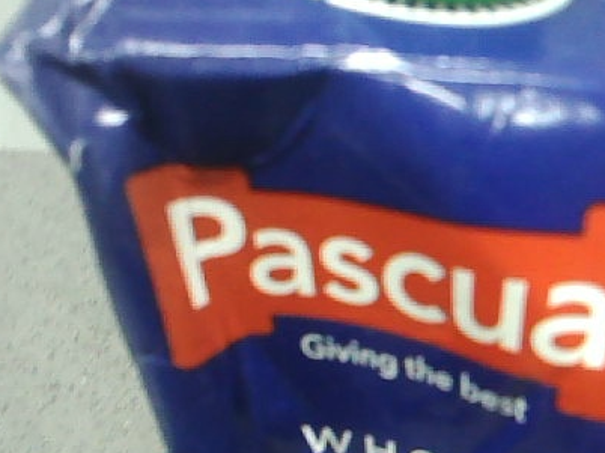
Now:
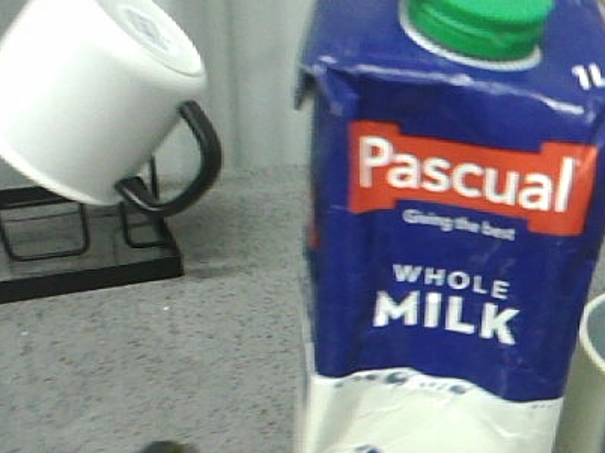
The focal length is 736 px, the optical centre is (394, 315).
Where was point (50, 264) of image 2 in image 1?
hidden
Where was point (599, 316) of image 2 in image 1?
out of view
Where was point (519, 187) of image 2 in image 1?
moved
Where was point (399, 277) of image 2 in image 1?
moved
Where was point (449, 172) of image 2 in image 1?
moved
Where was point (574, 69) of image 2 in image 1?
moved
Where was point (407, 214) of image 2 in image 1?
moved
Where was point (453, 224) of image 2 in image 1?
moved
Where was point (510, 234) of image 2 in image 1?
moved
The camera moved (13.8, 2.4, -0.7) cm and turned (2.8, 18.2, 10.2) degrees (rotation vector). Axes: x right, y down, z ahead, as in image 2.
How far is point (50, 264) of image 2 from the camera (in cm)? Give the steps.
In image 1: hidden, so can't triangulate
Estimated depth: about 44.8 cm
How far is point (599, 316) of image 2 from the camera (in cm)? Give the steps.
In image 1: out of view, so can't triangulate
Estimated depth: about 26.5 cm
